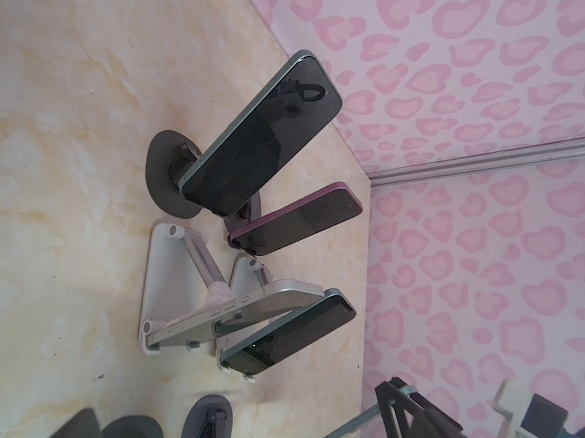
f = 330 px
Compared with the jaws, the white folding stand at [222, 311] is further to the left in the image.
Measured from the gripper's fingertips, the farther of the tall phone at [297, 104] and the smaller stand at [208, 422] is the smaller stand.
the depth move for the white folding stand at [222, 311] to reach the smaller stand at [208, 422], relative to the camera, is farther
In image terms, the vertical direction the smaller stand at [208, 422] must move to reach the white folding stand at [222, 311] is up.
